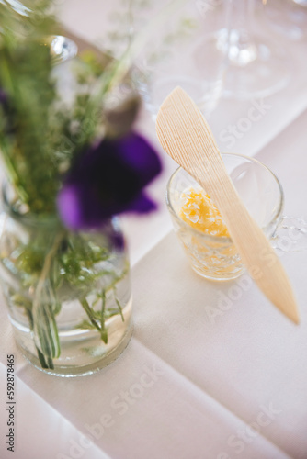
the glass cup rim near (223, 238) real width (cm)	6
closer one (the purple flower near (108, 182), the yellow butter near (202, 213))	purple flower
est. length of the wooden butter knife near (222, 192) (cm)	15
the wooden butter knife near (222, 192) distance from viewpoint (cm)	43
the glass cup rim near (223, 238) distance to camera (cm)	42
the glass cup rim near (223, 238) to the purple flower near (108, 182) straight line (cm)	11
